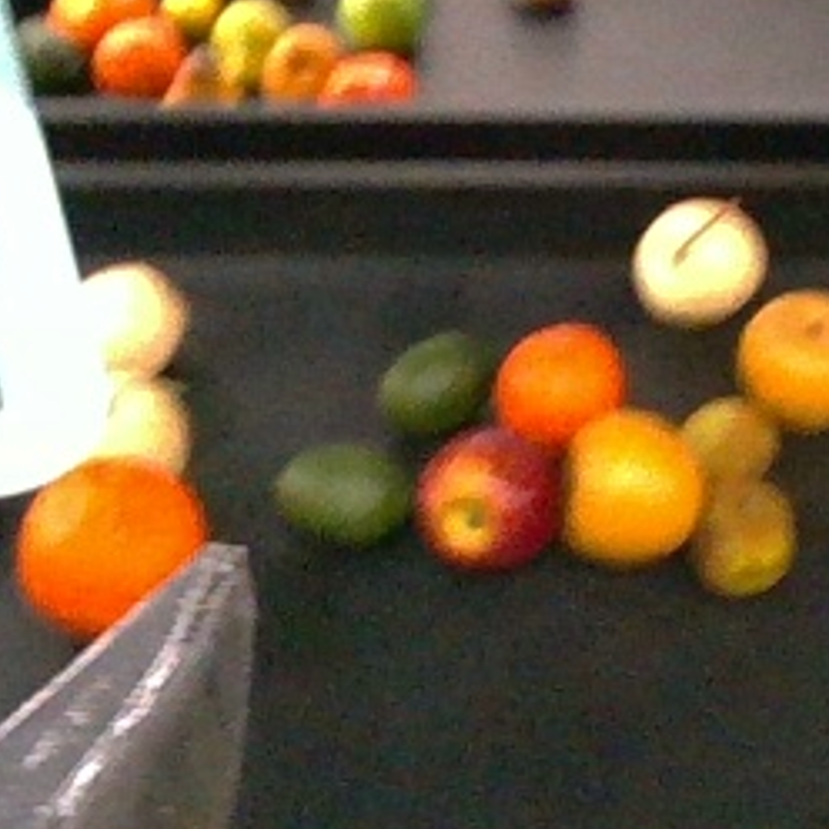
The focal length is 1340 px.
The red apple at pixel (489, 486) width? 79 mm
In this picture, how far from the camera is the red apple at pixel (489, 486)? 724 mm
